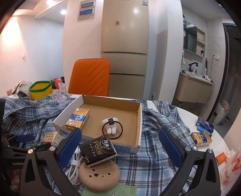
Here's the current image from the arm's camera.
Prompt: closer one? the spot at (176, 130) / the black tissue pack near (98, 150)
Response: black tissue pack near (98, 150)

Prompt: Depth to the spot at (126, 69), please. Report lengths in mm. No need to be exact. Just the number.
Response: 967

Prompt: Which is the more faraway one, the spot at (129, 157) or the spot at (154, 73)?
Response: spot at (154, 73)

